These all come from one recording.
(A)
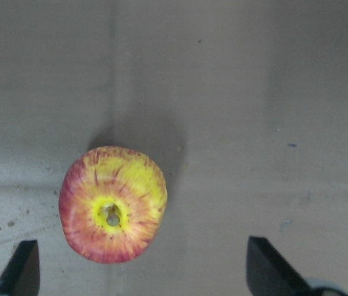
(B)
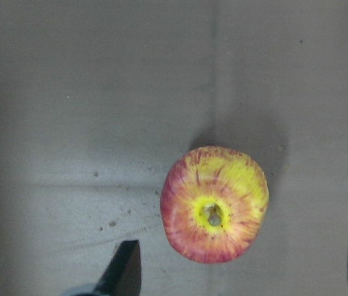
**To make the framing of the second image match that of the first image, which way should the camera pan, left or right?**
right

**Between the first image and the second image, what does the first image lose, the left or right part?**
left

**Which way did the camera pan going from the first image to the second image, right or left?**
left

